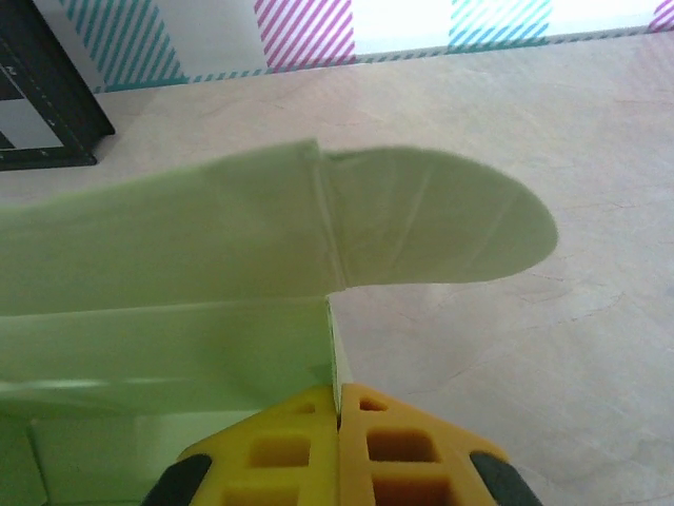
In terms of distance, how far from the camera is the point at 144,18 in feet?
1.240

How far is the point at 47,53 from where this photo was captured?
0.284 m

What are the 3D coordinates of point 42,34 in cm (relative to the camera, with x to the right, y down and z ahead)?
(-19.7, -15.0, 27.9)

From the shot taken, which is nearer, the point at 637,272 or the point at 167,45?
the point at 637,272

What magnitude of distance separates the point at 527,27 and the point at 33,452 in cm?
46.8

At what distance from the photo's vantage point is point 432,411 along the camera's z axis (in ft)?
0.602

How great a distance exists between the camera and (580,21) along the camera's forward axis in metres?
0.369

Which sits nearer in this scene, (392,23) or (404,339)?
(404,339)

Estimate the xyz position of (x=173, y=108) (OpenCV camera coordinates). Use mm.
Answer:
(-142, -131, 367)

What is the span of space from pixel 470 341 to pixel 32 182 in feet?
1.124

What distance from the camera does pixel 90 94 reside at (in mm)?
322

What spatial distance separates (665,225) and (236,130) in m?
0.297

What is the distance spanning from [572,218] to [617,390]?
0.102 meters

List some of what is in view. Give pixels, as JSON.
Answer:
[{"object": "paper box", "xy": [191, 242]}]

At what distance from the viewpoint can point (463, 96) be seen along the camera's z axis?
0.326 m

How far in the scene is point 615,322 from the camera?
0.652ft

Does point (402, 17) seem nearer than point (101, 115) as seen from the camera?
No

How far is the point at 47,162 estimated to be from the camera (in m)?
0.329
